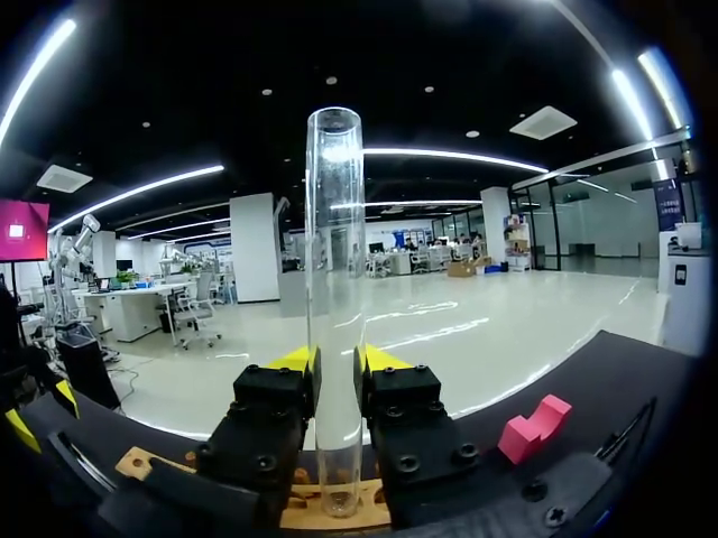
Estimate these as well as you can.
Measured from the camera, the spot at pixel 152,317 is 270 centimetres away.
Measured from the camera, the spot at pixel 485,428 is 19 centimetres away.
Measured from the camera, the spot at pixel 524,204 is 466 centimetres away.
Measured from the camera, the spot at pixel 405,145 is 351 centimetres away.
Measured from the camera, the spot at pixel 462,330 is 241 centimetres away.
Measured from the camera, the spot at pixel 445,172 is 459 centimetres away.
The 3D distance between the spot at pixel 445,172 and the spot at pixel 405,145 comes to 161 centimetres.
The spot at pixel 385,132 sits 322 centimetres from the camera.
